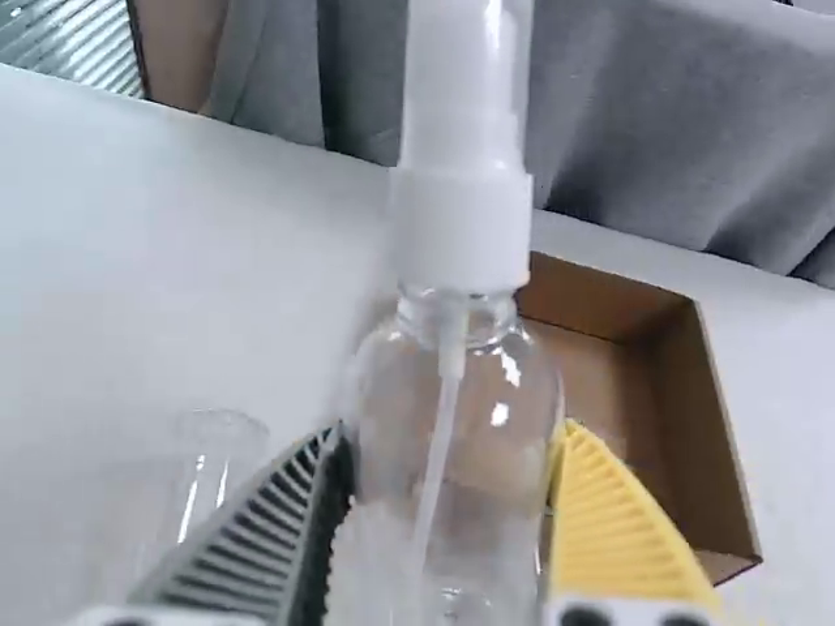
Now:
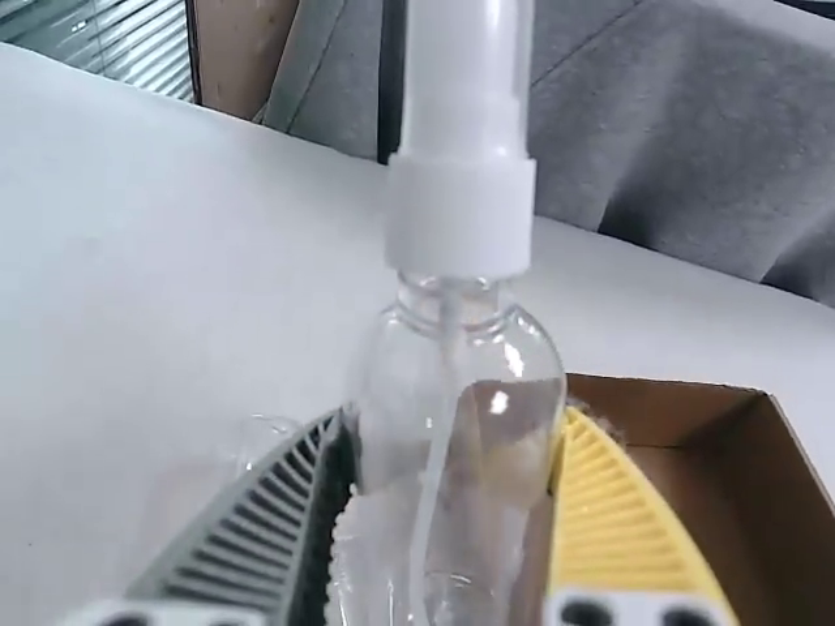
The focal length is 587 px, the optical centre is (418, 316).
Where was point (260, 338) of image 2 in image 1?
[208, 332]
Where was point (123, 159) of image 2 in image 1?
[62, 157]
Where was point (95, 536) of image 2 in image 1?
[50, 535]
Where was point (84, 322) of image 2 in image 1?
[28, 326]
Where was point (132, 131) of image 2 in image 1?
[70, 127]
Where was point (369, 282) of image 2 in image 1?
[317, 270]
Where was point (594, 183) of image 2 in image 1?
[538, 160]
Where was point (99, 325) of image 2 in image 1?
[44, 328]
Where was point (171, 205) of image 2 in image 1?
[113, 202]
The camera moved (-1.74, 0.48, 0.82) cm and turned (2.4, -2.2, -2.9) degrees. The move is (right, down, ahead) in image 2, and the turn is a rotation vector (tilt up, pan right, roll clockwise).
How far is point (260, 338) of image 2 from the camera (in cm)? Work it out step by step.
Same point in image 1: (208, 332)
Lens distortion: small
Corrected for the turn = (208, 332) rotated by (-2.4, 2.2, 2.9) degrees = (232, 346)
Parallax in x = 232 - 260 = -28 px
Pixels from centre = 232 - 418 = -186 px
Depth = (focal length * move right - pixels from centre * move ahead) / parallax = (587 * (-1.74) - (-186) * 0.82) / (-28) = (-1021.38 - (-152.52)) / (-28) = -868.86 / (-28) = 31.0 cm
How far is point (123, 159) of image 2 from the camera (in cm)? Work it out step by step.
Same point in image 1: (62, 157)
Lens distortion: small
Corrected for the turn = (62, 157) rotated by (-2.4, 2.2, 2.9) degrees = (103, 170)
Parallax in x = 103 - 123 = -20 px
Pixels from centre = 103 - 418 = -315 px
Depth = (focal length * move right - pixels from centre * move ahead) / parallax = (587 * (-1.74) - (-315) * 0.82) / (-20) = (-1021.38 - (-258.3)) / (-20) = -763.08 / (-20) = 38.2 cm
